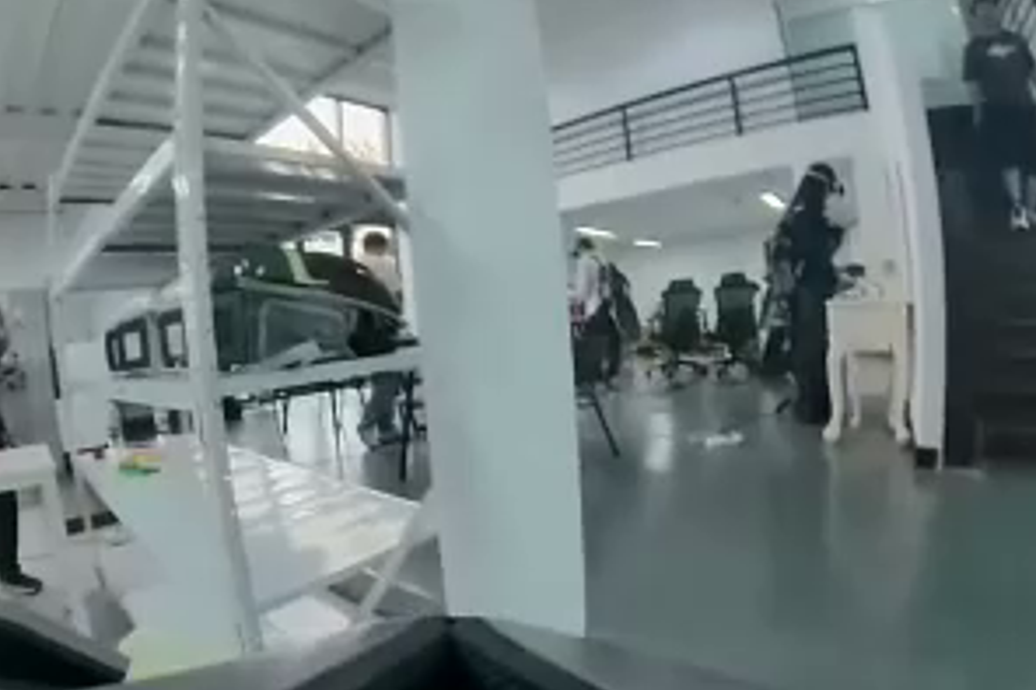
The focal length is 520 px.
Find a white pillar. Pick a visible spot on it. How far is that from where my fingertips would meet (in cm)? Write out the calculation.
Where the fingertips would meet: pixel (426, 613), depth ≈ 10.7 cm
White pillar: pixel (488, 187), depth ≈ 99.6 cm
Forward = object depth - fingertip depth = 99.6 - 10.7 = 88.9 cm
Right of the fingertips ≈ 6.5 cm
Down from the fingertips ≈ -39.9 cm
Straight-line distance = √(forward² + right² + down²) = √(88.9² + 6.5² + (-39.9)²) = 97.7 cm
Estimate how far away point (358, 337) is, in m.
1.080
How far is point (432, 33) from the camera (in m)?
0.982
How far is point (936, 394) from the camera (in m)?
1.848
